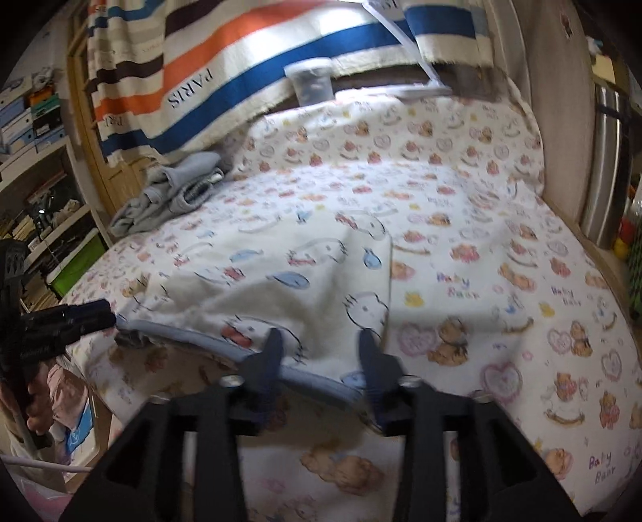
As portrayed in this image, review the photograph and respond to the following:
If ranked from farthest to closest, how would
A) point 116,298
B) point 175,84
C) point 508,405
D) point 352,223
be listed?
point 175,84 > point 116,298 > point 352,223 > point 508,405

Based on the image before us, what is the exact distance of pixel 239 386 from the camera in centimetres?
7.3

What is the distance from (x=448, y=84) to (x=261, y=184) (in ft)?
1.53

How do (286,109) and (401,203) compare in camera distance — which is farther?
(286,109)

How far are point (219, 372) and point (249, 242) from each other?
0.13m

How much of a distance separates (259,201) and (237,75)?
0.31 m

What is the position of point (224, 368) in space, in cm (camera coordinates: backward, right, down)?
(-17.7, -7.8, 7.8)

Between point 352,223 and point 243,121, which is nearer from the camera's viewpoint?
point 352,223

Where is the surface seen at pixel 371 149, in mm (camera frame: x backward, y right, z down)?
(-476, 107, -260)

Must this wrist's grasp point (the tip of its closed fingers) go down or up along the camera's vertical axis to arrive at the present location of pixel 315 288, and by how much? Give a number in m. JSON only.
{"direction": "up", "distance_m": 0.025}

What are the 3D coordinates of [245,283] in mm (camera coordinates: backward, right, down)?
(-177, -56, 9)

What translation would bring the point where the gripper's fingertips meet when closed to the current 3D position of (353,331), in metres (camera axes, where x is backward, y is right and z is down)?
(-0.028, 0.020, 0.003)

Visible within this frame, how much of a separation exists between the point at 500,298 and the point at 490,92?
44.9 centimetres

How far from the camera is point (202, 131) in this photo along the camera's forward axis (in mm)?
469

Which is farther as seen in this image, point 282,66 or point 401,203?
point 282,66

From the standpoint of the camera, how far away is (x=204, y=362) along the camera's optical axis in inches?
7.23

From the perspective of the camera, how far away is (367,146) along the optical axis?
1.555ft

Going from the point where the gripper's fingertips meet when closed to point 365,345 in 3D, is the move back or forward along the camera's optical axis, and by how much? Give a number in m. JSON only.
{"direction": "back", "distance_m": 0.025}

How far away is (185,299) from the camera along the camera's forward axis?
0.18 metres

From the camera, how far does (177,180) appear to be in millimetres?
416

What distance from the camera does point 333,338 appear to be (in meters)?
0.15

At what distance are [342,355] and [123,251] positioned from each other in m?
0.53

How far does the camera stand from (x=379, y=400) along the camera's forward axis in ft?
0.24

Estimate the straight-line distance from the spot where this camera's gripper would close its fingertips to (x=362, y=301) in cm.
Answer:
5.9

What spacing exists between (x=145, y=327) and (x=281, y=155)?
1.610 ft

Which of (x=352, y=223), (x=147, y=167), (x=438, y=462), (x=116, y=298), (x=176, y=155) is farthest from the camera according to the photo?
(x=147, y=167)

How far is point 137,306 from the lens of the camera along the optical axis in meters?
0.18
